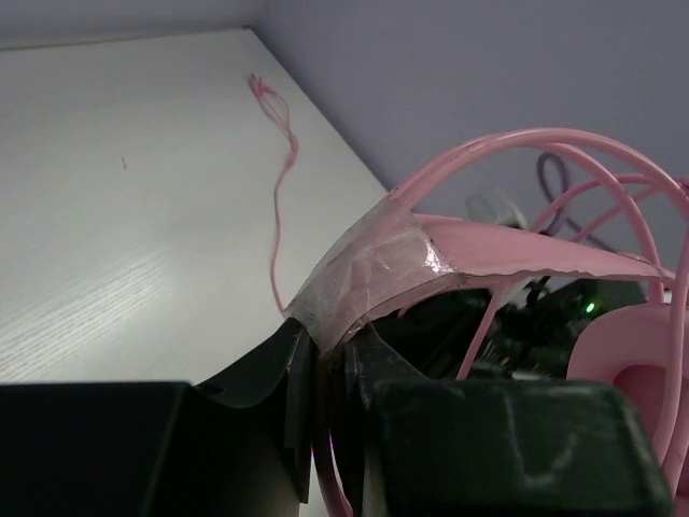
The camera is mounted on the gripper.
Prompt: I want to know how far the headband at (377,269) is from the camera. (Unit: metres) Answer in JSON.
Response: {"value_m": 0.118}

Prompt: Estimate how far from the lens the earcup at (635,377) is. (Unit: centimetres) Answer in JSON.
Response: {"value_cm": 19.4}

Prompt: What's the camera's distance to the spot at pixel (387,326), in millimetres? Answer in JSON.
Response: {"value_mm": 323}

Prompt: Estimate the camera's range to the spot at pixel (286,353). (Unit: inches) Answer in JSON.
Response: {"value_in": 3.8}

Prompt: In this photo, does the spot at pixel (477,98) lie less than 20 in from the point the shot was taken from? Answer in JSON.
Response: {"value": false}

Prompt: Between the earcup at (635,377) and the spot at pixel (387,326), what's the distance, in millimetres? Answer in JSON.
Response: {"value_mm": 165}

